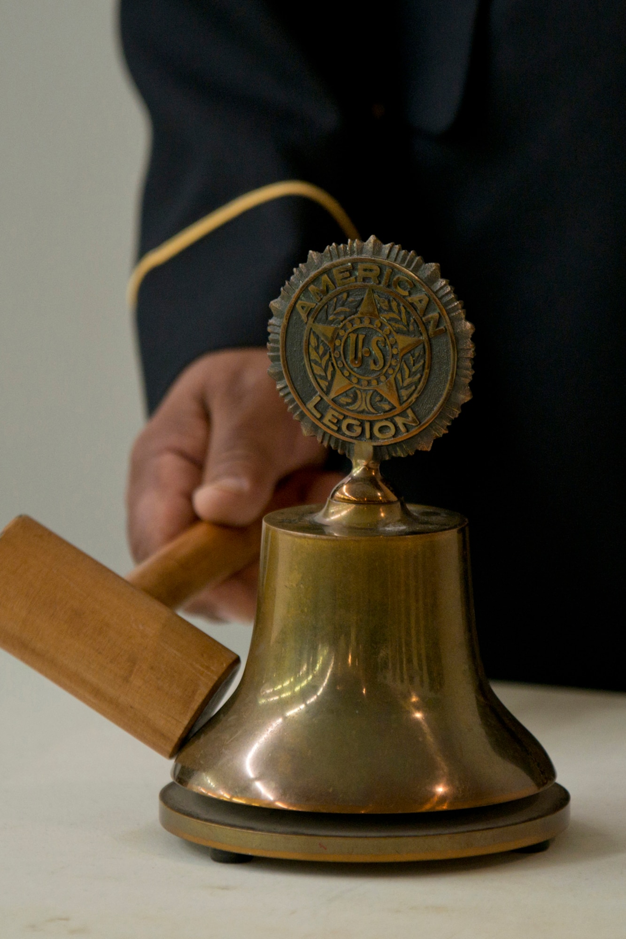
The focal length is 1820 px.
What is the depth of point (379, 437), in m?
0.756
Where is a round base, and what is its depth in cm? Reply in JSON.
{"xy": [365, 827], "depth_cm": 72.2}
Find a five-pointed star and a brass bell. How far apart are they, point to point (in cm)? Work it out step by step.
Five-pointed star: pixel (398, 344), depth ≈ 73.7 cm
Brass bell: pixel (368, 614), depth ≈ 75.2 cm
Difference in the image plane ≈ 11.1 cm
Depth difference = 75.2 - 73.7 = 1.5 cm
Total distance = sqrt(difference in the image plane^2 + depth difference^2) = sqrt(11.1^2 + 1.5^2) = 11.2 cm
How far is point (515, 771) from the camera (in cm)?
74.4
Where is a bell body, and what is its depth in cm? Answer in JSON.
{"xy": [365, 681], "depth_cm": 74.5}
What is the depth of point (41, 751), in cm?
91.7
